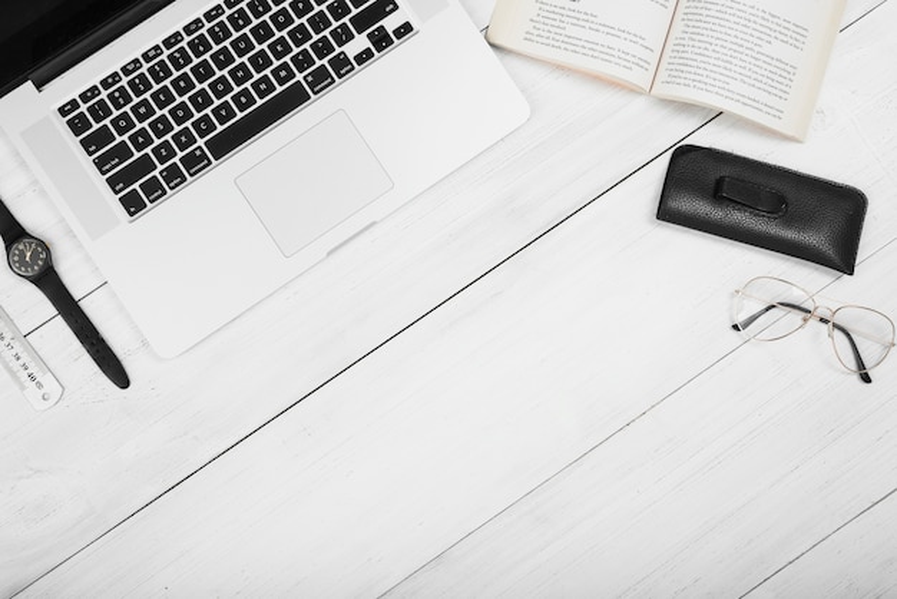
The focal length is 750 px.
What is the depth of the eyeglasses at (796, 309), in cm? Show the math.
Opposite edges: (733, 295), (889, 353)
Real size ≈ 17.1 cm
Size in the image = √((889 − 733)² + (353 − 295)²) = 166 px
Depth = focal length × real size ÷ size in the image = 750 × 17.1 ÷ 166 = 77.3 cm
